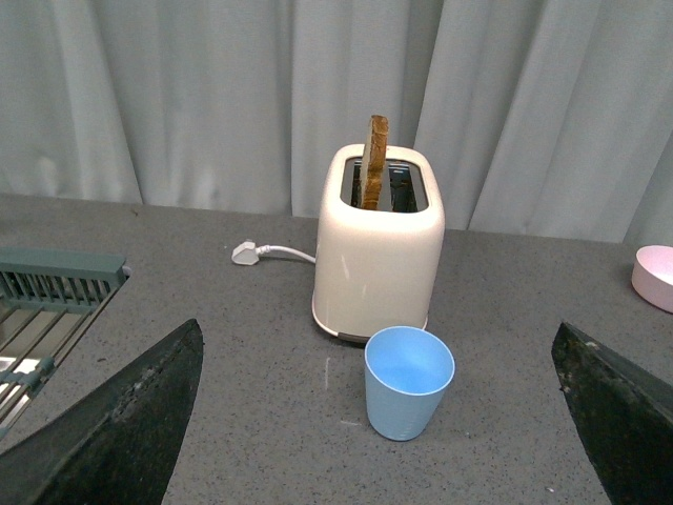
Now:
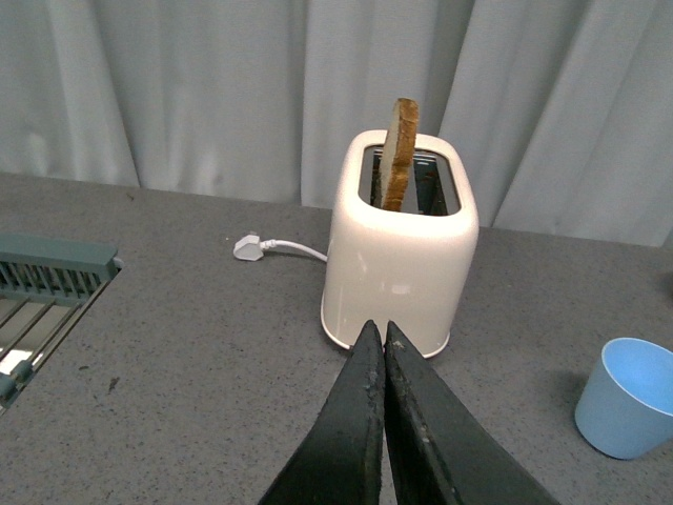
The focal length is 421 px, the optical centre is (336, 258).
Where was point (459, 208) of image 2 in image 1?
[427, 206]
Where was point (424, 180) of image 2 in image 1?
[400, 187]
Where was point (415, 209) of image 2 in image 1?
[390, 208]
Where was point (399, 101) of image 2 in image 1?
[372, 117]
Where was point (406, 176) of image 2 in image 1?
[380, 180]
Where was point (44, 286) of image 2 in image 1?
[58, 296]
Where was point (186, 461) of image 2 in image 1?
[197, 433]
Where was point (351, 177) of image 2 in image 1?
[334, 183]
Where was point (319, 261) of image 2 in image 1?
[309, 263]
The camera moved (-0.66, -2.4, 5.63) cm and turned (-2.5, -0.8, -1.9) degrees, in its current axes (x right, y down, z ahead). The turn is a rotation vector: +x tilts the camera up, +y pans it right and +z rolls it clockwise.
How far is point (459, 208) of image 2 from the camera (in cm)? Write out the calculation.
Match in image 1: (427, 206)
Lens distortion: small
Without the rotation = (427, 206) rotated by (2.5, 0.8, 1.9) degrees = (436, 190)
Parallax in x = 436 - 459 = -23 px
Pixels from centre = 436 - 336 = 100 px
Depth = (focal length * move right - pixels from centre * move ahead) / parallax = (421 * (-0.66) - 100 * 5.63) / (-23) = (-277.86 - 563) / (-23) = -840.86 / (-23) = 36.6 cm
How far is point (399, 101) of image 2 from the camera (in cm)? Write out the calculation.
Match in image 1: (372, 117)
Lens distortion: small
Without the rotation = (372, 117) rotated by (2.5, 0.8, 1.9) degrees = (384, 97)
Parallax in x = 384 - 399 = -15 px
Pixels from centre = 384 - 336 = 48 px
Depth = (focal length * move right - pixels from centre * move ahead) / parallax = (421 * (-0.66) - 48 * 5.63) / (-15) = (-277.86 - 270.24) / (-15) = -548.1 / (-15) = 36.5 cm
